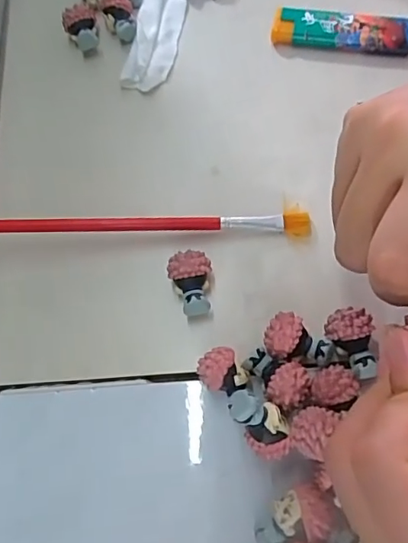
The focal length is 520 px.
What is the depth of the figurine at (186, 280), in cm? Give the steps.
Opposite edges: (186, 250), (196, 318)
Physical span ≈ 3.2 cm
Apparent span = √((196 − 186)² + (318 − 250)²) = 69 px
Distance = focal length × physical span / apparent span = 520 × 3.2 / 69 = 24.1 cm
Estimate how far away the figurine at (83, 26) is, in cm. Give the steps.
Opposite edges: (76, 4), (85, 56)
Physical span ≈ 3.2 cm
Apparent span = √((85 − 76)² + (56 − 4)²) = 53 px
Distance = focal length × physical span / apparent span = 520 × 3.2 / 53 = 31.4 cm
